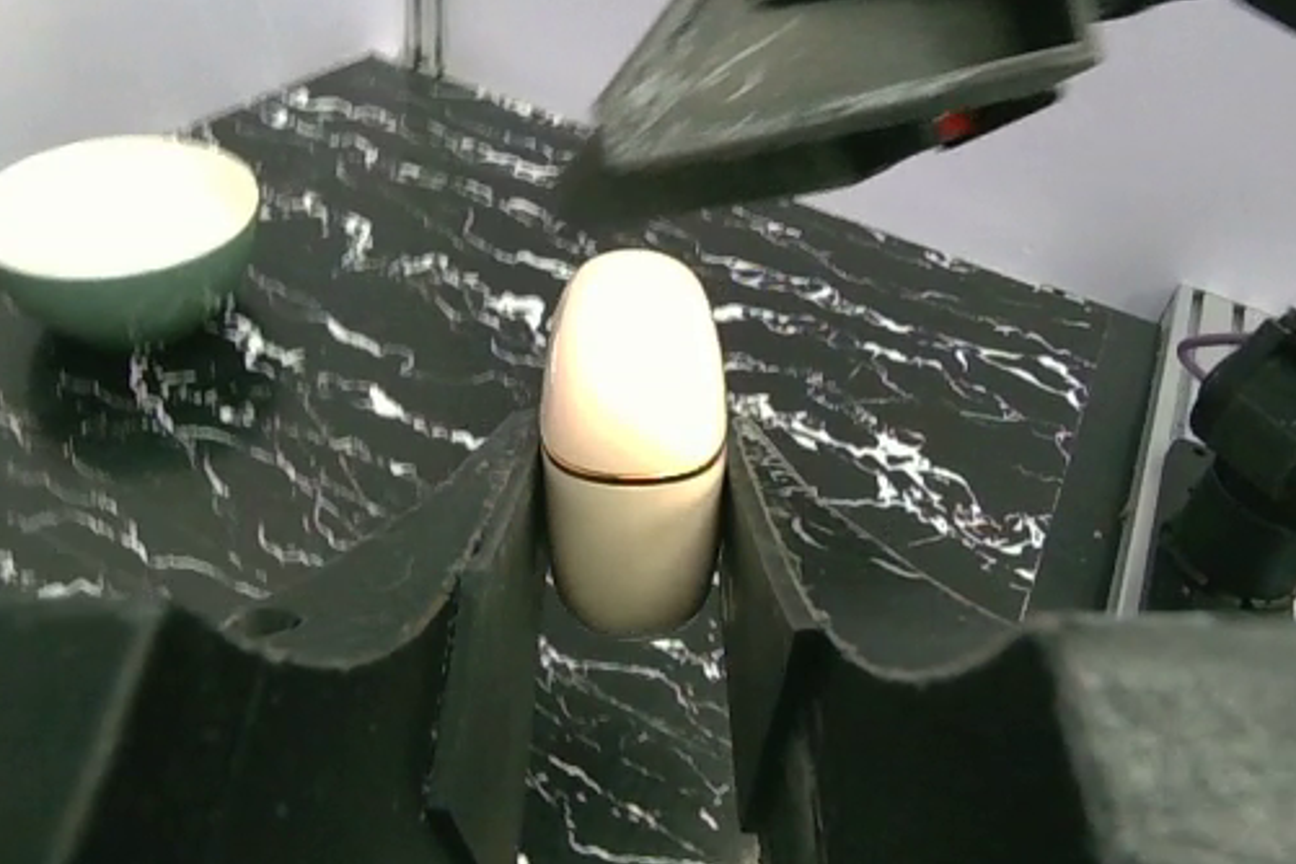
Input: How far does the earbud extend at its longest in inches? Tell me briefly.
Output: At full length, the earbud measures close to 2.0 in.
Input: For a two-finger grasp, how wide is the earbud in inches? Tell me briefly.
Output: A gripper closing on the earbud needs an opening of about 0.8 in.
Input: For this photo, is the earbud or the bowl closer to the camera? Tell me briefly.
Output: Of the earbud and the bowl, the camera is closer to the earbud.
